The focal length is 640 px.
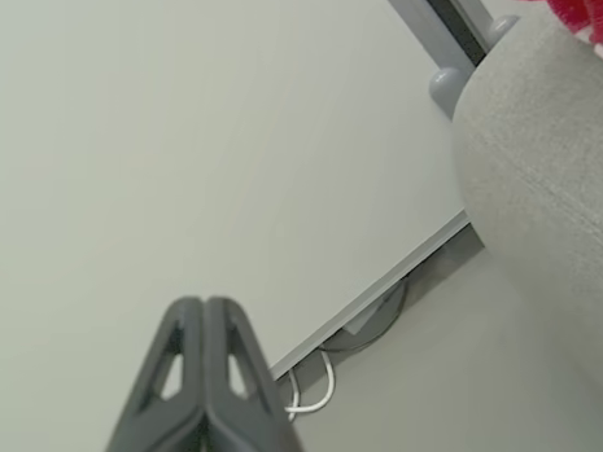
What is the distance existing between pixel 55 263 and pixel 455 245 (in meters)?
0.538

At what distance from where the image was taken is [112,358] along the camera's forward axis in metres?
0.797

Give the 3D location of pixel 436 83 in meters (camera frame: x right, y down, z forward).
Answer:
(0.145, -0.156, 0.749)

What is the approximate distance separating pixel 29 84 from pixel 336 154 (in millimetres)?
347

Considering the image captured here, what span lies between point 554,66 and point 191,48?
39.4cm

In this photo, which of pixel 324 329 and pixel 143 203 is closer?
pixel 143 203

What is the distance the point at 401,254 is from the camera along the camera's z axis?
831mm

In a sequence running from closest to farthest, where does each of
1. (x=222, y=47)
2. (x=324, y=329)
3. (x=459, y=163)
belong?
(x=459, y=163), (x=222, y=47), (x=324, y=329)

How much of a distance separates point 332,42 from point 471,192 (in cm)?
31.3

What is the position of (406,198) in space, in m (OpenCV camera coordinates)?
(0.124, -0.031, 0.803)

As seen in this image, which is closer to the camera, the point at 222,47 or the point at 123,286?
the point at 222,47

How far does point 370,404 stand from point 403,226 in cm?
22.9

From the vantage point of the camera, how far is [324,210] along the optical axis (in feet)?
2.568

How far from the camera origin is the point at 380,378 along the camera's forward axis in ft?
2.723

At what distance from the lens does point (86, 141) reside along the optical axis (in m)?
0.683

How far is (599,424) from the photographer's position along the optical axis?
609mm

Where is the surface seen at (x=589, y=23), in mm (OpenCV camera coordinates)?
(143, -101, 351)

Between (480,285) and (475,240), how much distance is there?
8.8cm

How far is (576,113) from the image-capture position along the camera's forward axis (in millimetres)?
351

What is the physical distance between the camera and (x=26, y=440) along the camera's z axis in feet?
2.681

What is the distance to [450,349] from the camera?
0.791m

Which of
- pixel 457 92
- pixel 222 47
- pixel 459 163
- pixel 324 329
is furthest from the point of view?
pixel 324 329
